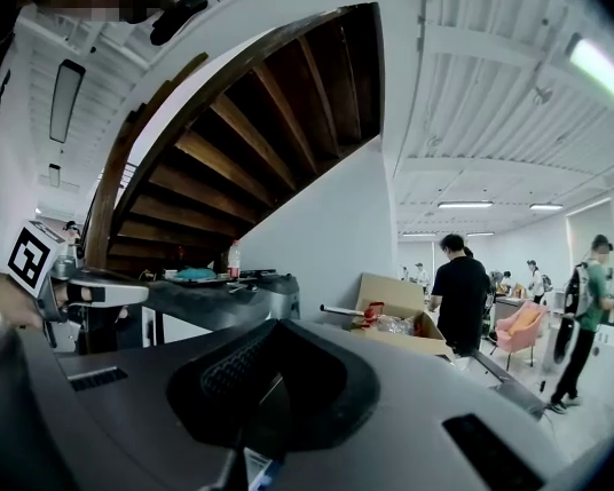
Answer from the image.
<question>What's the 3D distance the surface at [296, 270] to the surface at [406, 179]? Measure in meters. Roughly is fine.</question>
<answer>2.4</answer>
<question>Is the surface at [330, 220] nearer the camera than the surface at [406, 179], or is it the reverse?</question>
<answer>surface at [330, 220]</answer>
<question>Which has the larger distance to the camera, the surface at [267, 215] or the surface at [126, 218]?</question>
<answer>surface at [267, 215]</answer>
